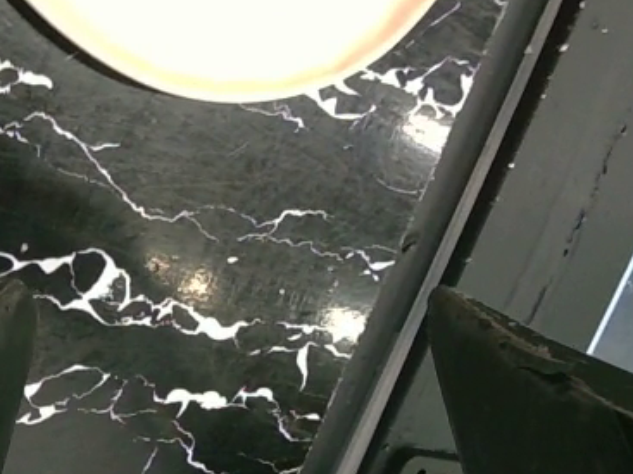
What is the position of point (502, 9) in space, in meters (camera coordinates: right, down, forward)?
(0.084, -0.104, 0.313)

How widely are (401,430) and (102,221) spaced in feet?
0.654

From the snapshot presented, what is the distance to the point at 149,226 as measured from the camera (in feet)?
0.835

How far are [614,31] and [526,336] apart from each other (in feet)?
0.938

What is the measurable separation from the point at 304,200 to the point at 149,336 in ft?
0.282

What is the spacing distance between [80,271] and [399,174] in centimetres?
14.7

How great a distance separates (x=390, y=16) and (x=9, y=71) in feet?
0.481

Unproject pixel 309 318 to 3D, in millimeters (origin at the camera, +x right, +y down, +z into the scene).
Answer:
(-4, 37, 308)

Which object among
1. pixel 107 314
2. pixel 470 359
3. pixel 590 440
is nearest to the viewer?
pixel 590 440

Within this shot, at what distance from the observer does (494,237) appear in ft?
1.155

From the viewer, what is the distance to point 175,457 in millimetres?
293

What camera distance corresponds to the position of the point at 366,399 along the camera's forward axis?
0.348m

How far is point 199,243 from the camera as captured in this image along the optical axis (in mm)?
268

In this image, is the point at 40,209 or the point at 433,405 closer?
the point at 40,209

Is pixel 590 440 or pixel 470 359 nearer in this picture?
pixel 590 440

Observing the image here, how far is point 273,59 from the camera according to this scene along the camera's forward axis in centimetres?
25.0

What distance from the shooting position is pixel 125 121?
238 millimetres

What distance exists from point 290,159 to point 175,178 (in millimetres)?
51

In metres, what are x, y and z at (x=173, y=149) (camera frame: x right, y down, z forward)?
(-0.054, -0.033, 0.250)

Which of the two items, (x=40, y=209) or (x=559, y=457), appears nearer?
(x=559, y=457)

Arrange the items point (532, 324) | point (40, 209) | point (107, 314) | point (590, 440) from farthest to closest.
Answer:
point (532, 324)
point (107, 314)
point (40, 209)
point (590, 440)

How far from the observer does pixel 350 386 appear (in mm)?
336

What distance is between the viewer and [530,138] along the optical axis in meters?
0.344
